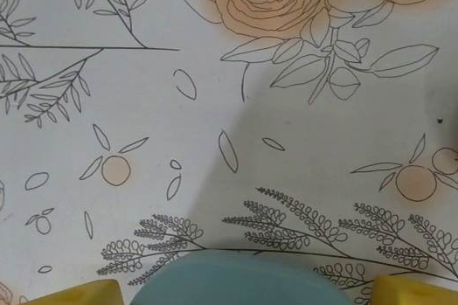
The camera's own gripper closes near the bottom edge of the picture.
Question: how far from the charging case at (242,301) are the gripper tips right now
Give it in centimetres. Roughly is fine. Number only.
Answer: 2

